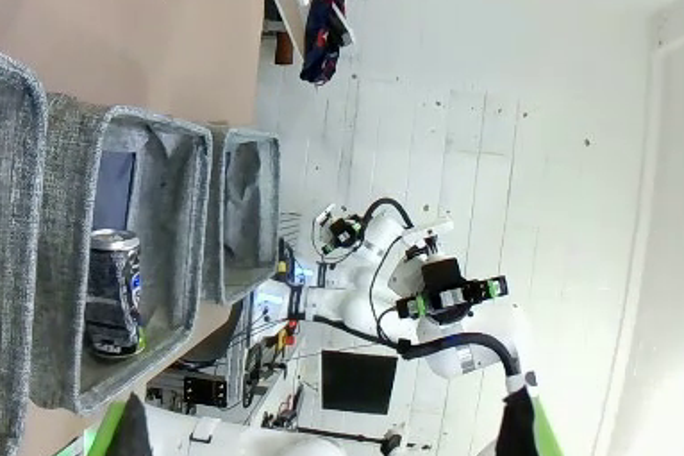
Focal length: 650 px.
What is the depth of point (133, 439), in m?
0.132
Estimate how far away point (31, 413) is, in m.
0.511
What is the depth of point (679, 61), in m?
3.116
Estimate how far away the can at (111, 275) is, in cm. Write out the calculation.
Physical size ≈ 11.8 cm
Endpoints: (109, 229), (116, 357)
Size in the image = √((116 − 109)² + (357 − 229)²) = 128 px
Depth = focal length × physical size ÷ size in the image = 650 × 11.8 ÷ 128 = 59.9 cm
